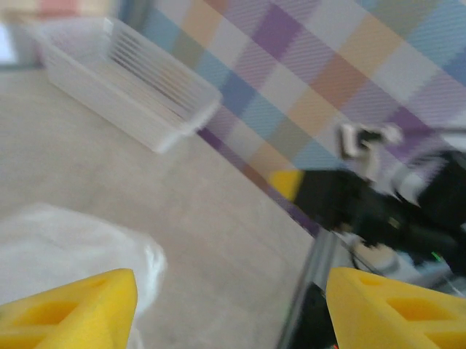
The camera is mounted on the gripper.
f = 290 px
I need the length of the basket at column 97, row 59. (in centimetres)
34.9 cm
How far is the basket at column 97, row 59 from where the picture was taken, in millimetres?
706 mm
